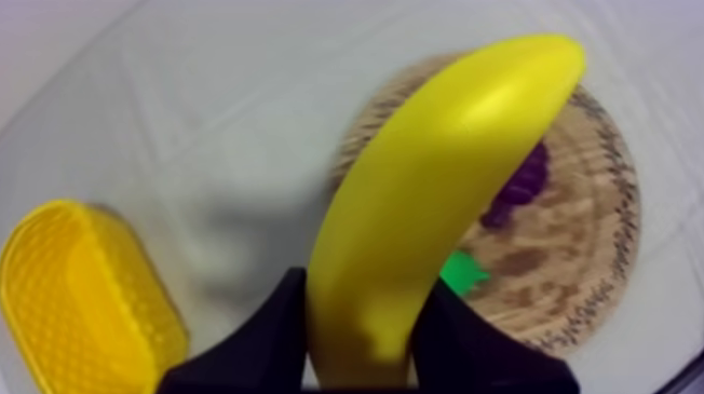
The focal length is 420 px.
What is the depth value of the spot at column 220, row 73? It's roughly 44.1 centimetres from the lens.
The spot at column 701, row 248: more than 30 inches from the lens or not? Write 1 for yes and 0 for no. 0
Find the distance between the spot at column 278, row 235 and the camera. I'd say 42.4 centimetres.
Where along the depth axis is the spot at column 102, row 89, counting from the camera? 45.3 centimetres from the camera.
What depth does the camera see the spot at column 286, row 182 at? Its depth is about 42.8 centimetres.
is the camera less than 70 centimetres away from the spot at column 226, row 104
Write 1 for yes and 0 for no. 1
